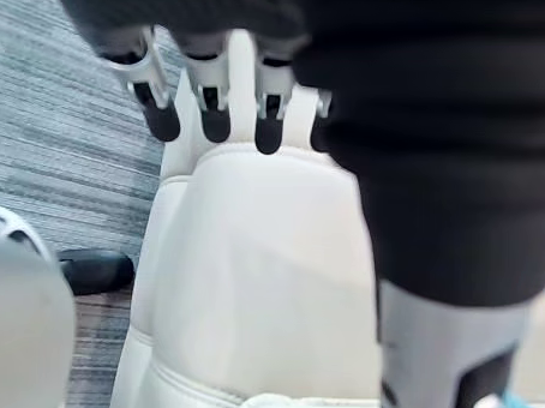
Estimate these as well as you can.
**What depth would a depth sensor at the camera report for point (226, 297)? Round it.**
roughly 25 centimetres

**What depth would a depth sensor at the camera report for point (89, 339)? Round it.**
roughly 53 centimetres

**What depth would a depth sensor at the camera report for point (136, 217)? Round it.**
roughly 59 centimetres

**What depth would a depth sensor at the camera report for point (340, 276)? Round it.**
roughly 28 centimetres

**What depth would a depth sensor at the camera report for point (59, 196)? Round it.**
roughly 54 centimetres

**What depth would a depth sensor at the camera report for point (233, 261)? Round it.**
roughly 26 centimetres

